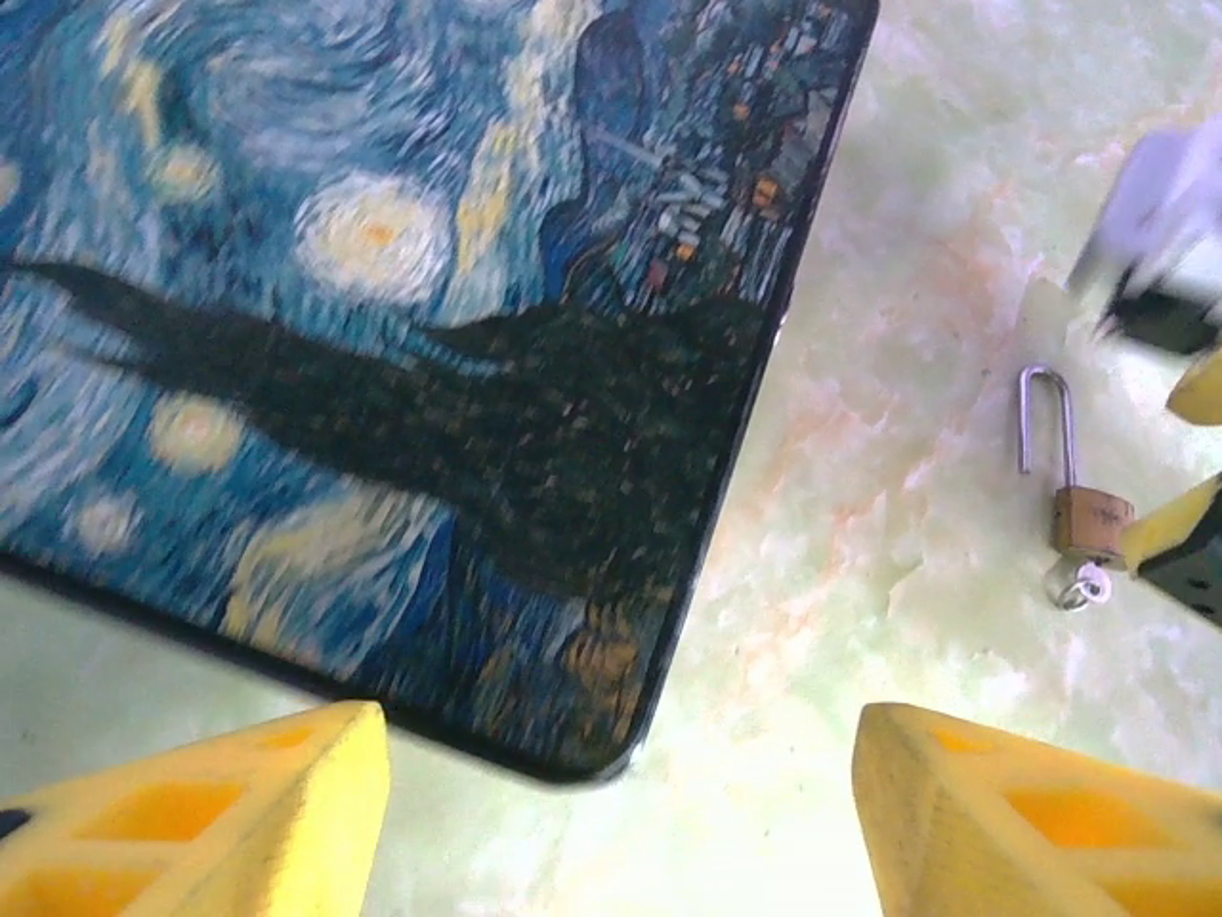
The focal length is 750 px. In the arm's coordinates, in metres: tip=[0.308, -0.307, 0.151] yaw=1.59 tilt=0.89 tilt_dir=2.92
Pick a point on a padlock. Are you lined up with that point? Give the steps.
Padlock: pixel (1089, 522)
Going straight down, the gripper lands at: (547, 701)
Offset right in the picture ≈ 0.217 m
Offset up in the picture ≈ 0.070 m
Picture right, in the arm's axes = (cos(yaw), sin(yaw)) = (cos(1.59), sin(1.59)) = (-0.019, 1.000)
Picture up, in the arm's axes = (-sin(yaw), cos(yaw)) = (-1.000, -0.019)
Move = offset right · picture right + offset up · picture up = 0.217 · (-0.019, 1.000) + 0.070 · (-1.000, -0.019) = (-0.074, 0.216) m
New position = tip + move = (0.308, -0.307) + (-0.074, 0.216) = (0.234, -0.091) m
Length of the move = √((-0.074)² + 0.216²) = 0.228 m
Lined up (within 0.02 m)? 0.228 ≥ 0.02, so no
